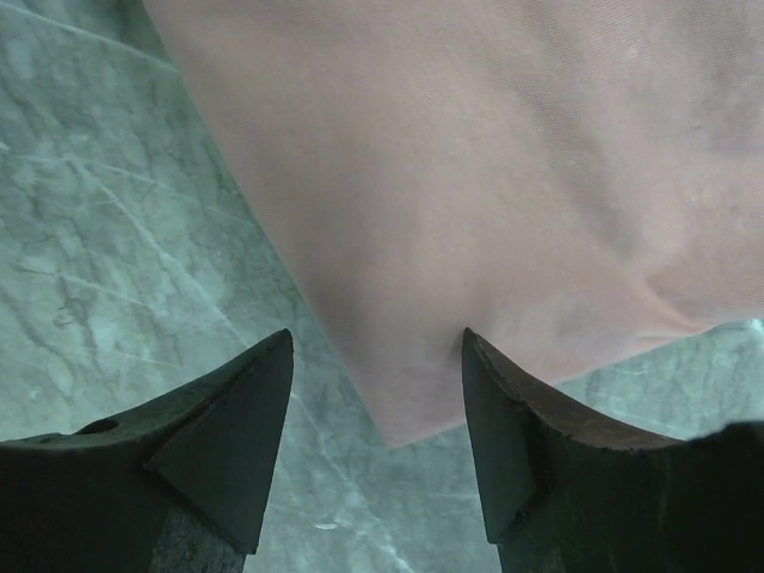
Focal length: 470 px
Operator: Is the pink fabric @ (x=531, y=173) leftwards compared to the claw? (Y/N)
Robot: N
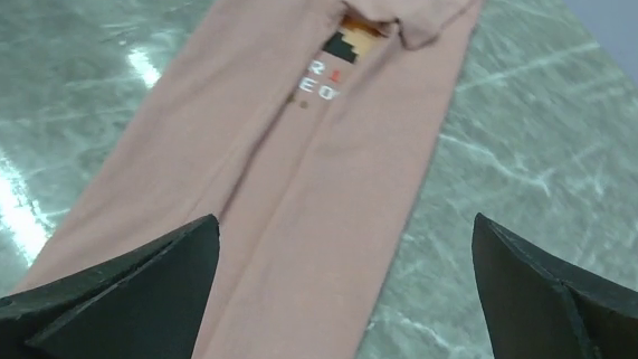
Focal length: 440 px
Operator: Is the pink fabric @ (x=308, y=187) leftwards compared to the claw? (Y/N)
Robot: Y
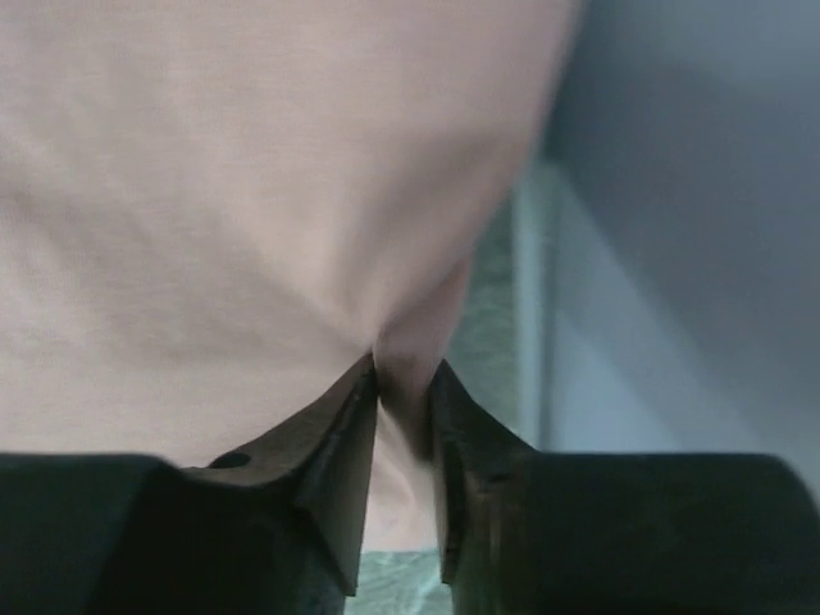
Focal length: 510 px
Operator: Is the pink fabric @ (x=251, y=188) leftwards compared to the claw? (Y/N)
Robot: Y
